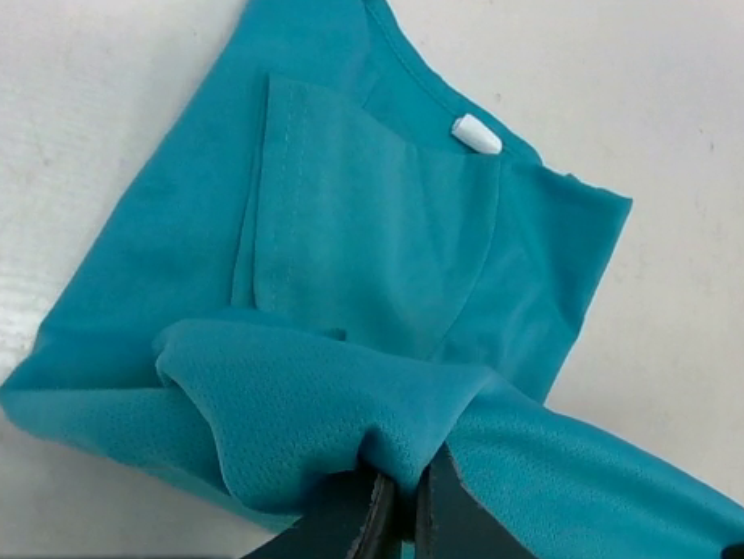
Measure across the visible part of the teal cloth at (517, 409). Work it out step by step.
Real size ≈ 25.2 cm
Edge pixels: (142, 172), (728, 543)
Size in pixels = √((728 − 142)² + (543 − 172)²) = 694 px
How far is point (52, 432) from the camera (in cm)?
20.7
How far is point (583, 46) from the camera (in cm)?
39.8
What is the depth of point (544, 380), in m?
0.36
